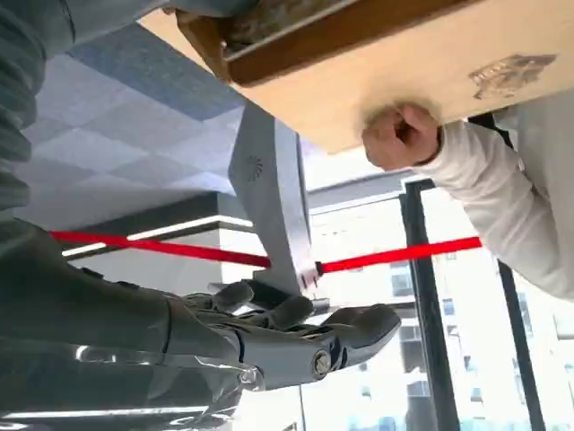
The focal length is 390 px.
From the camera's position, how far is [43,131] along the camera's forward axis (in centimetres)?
220.1

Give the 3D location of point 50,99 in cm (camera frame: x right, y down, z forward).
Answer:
(-113.9, -56.0, 187.3)

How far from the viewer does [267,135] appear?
4.695 ft

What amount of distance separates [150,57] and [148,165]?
1.390m

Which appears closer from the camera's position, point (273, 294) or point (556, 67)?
point (556, 67)

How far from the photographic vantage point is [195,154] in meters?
2.766

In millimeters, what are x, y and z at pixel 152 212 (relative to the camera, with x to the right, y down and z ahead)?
(-1406, -33, 4057)

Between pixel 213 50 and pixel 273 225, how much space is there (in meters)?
1.203

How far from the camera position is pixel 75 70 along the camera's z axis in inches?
65.47

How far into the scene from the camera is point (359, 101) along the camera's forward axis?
48.0 centimetres

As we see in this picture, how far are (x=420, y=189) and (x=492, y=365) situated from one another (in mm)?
1776

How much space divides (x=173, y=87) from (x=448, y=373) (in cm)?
311.7

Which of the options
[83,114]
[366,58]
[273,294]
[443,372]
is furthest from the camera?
[443,372]

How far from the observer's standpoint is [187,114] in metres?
2.157

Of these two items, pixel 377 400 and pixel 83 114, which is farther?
pixel 377 400

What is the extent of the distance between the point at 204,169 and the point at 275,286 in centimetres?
200.4

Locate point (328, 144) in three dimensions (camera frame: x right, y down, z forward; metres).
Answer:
(0.065, -0.112, 0.610)

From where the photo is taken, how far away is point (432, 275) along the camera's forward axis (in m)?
3.556

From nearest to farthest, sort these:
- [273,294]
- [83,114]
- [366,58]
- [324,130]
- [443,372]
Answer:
[366,58], [324,130], [273,294], [83,114], [443,372]

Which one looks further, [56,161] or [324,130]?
[56,161]

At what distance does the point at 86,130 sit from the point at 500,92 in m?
2.274

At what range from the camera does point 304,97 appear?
45.5 centimetres

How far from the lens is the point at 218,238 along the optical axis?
3.728m
